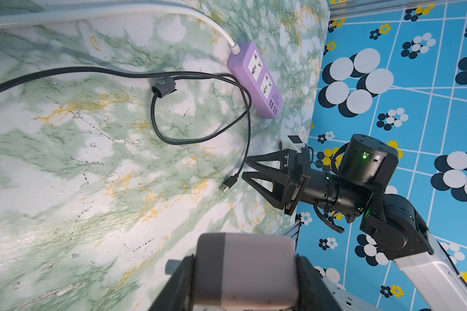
Judging from the image, the pink cube charger is about 1.6in long.
The pink cube charger lies at roughly 3.3in from the camera.
